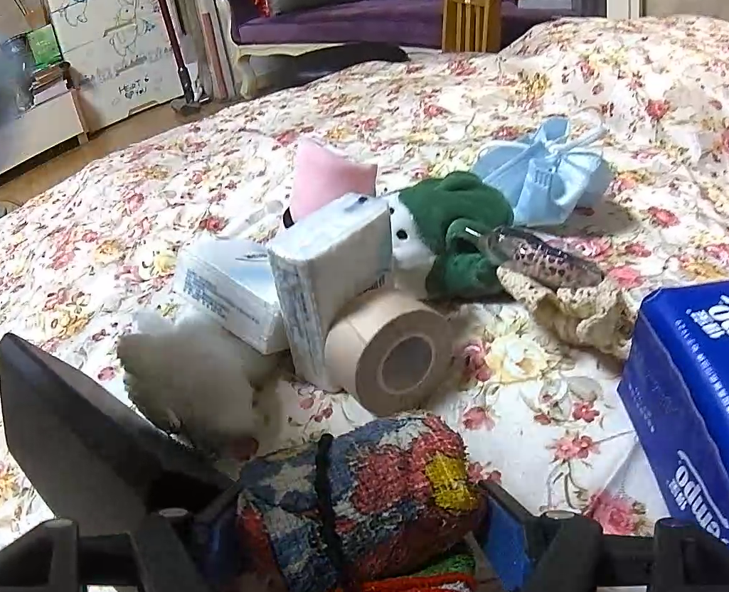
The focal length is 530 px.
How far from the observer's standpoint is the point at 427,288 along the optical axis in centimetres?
25.8

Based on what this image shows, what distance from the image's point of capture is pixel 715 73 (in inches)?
15.42

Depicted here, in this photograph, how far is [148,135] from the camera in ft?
7.15

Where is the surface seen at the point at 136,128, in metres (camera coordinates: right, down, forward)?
(-1.091, -0.832, 2.316)

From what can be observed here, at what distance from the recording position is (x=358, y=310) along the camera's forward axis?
0.21 m

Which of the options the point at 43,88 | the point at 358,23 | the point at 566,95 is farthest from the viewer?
the point at 43,88

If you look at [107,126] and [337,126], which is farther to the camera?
[107,126]

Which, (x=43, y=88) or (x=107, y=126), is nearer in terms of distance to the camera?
(x=43, y=88)

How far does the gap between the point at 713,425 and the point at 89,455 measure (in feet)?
0.63

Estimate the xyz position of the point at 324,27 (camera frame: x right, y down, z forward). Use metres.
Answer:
(-0.136, -0.927, 1.656)

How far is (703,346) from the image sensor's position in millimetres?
136

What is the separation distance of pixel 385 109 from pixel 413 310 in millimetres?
394

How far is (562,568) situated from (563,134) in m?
0.29

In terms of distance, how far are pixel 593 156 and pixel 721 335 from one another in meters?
0.17

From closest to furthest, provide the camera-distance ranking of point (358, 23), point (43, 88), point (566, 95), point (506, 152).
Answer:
point (506, 152), point (566, 95), point (358, 23), point (43, 88)

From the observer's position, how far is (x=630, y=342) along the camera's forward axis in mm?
192

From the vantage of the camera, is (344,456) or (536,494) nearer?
(344,456)

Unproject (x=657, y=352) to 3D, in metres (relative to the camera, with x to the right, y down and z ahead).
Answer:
(0.095, 0.016, 0.154)

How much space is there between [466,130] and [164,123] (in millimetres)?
2185

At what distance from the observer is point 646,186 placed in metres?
0.34

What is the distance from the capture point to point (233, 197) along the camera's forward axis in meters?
0.44

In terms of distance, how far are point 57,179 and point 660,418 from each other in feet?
7.85

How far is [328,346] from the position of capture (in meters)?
0.21
